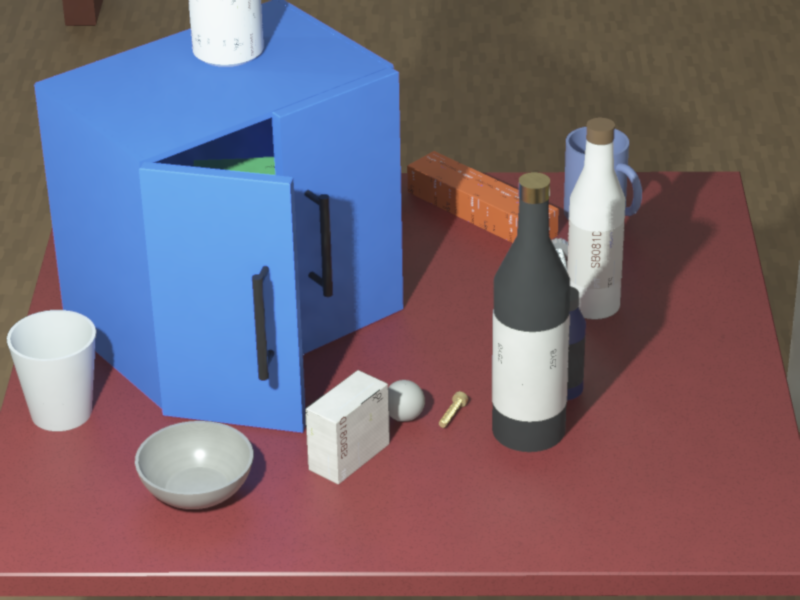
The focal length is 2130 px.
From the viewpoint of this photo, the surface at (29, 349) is 2.23 m away.
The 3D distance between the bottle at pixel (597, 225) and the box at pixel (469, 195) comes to 0.26 m.
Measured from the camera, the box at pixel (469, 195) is 2.52 m away.
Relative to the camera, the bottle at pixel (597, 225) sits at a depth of 2.30 m.
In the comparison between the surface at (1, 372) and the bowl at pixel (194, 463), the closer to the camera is the bowl at pixel (194, 463).
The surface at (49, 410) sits 2.20 m from the camera.
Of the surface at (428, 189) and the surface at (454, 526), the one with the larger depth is the surface at (428, 189).
